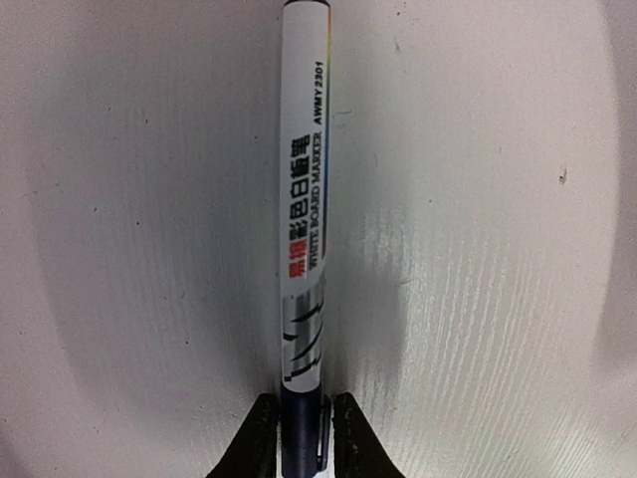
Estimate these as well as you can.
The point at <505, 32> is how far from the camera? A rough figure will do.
About 7 centimetres
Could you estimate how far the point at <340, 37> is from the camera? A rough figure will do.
About 7 centimetres
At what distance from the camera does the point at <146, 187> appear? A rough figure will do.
About 8 centimetres
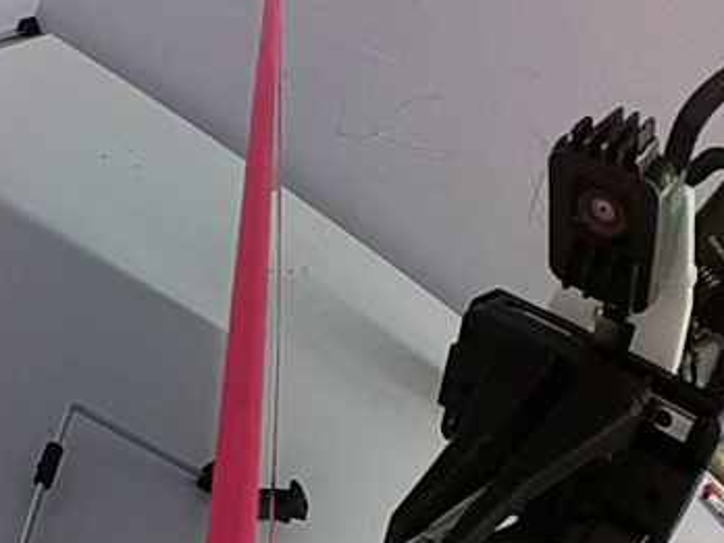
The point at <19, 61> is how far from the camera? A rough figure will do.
About 70 centimetres
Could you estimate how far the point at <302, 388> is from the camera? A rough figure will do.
About 57 centimetres
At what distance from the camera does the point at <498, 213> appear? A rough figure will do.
About 83 centimetres
